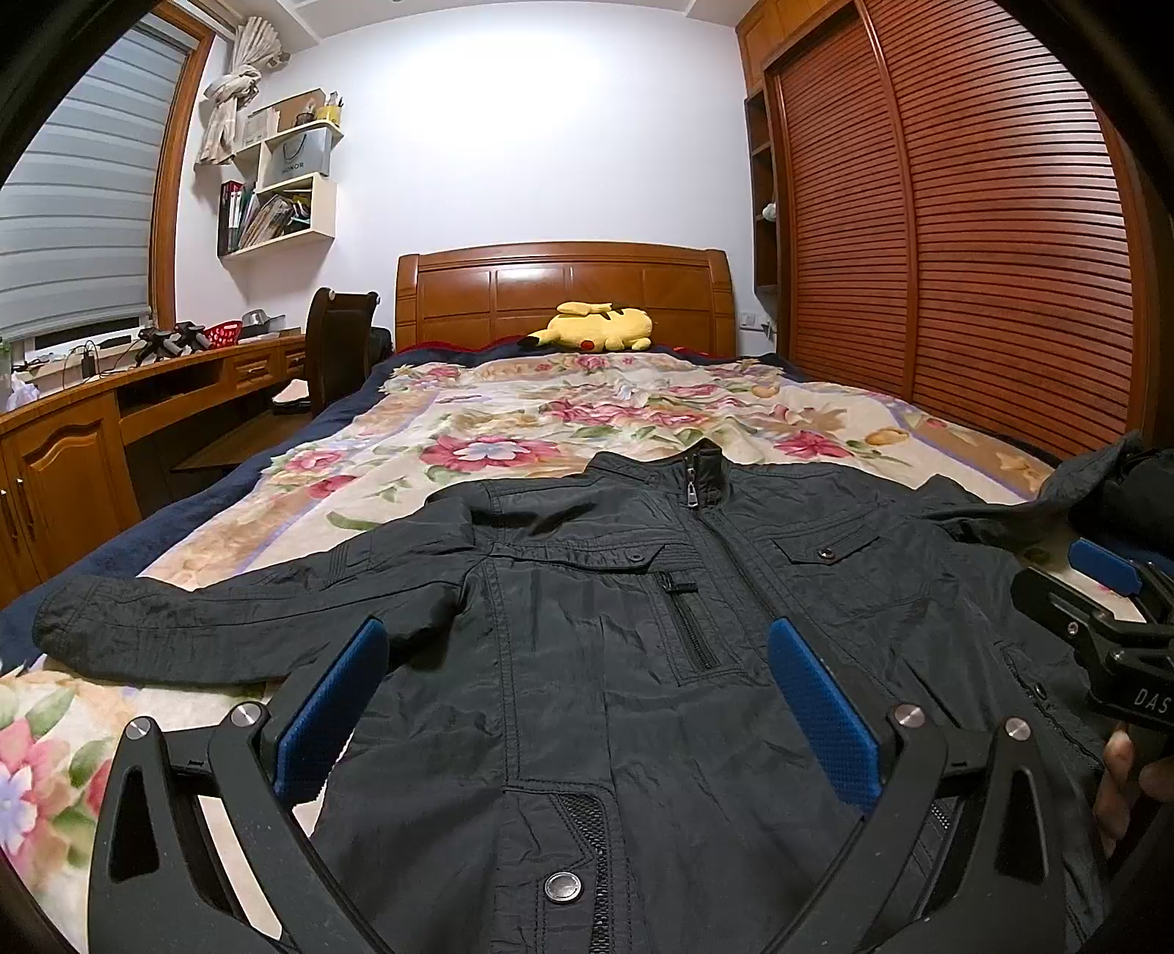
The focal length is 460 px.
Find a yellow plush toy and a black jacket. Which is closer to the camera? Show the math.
Yellow plush toy: at (599, 327), depth ≈ 155.0 cm
Black jacket: at (624, 624), depth ≈ 29.5 cm
Comparison: 29.5 < 155.0
Answer: black jacket
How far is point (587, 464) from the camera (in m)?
0.568
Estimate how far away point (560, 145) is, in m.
1.557
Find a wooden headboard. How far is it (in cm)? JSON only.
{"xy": [566, 287], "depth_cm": 169.4}
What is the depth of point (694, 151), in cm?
159.2
